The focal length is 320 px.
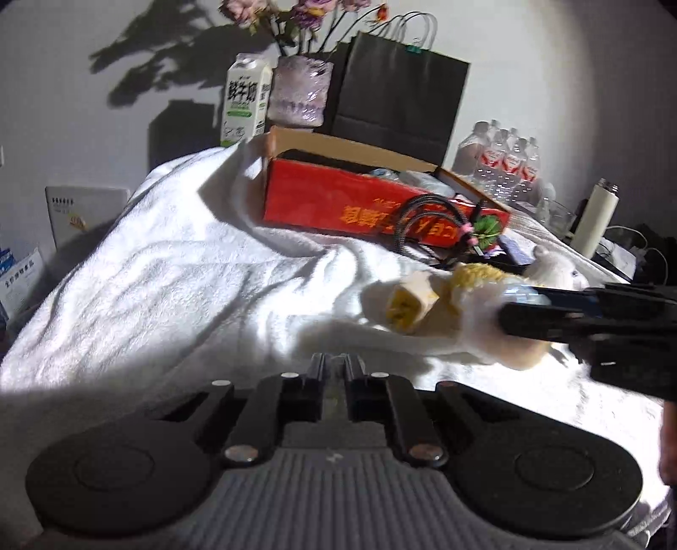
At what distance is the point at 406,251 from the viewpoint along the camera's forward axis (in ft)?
1.167

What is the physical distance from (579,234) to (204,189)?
748 mm

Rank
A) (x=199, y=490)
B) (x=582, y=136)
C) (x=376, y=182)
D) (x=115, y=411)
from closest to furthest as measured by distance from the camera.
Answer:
(x=199, y=490) → (x=115, y=411) → (x=376, y=182) → (x=582, y=136)

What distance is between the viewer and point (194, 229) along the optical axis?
1.044 feet

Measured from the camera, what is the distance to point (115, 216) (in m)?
0.806

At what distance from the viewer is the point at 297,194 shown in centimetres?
31.3

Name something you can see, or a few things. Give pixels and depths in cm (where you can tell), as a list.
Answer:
- white towel (169, 275): 25.0 cm
- small yellow packet (408, 303): 24.1 cm
- coiled black cable (427, 229)

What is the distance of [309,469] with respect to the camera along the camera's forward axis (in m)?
0.055

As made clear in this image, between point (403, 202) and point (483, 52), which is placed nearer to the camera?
point (403, 202)

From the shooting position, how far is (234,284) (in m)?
0.256

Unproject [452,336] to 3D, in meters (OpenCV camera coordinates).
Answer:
(0.089, 0.040, 0.226)

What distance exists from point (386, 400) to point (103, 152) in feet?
3.380

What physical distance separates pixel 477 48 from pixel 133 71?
88.9 cm

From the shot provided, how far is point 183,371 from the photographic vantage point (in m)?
0.172

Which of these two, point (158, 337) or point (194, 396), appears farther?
point (158, 337)

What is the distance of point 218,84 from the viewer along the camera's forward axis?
62.7 cm

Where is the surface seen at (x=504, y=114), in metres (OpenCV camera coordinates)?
(0.432, -0.431, 0.640)

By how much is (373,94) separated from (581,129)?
64.1 cm
